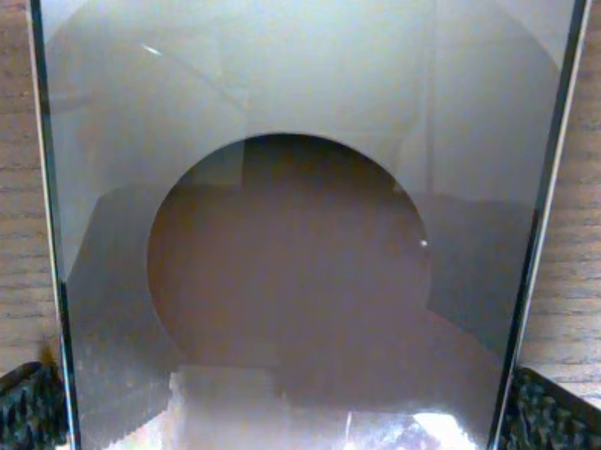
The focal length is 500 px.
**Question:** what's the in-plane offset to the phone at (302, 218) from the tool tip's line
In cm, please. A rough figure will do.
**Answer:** right: 0, up: 4

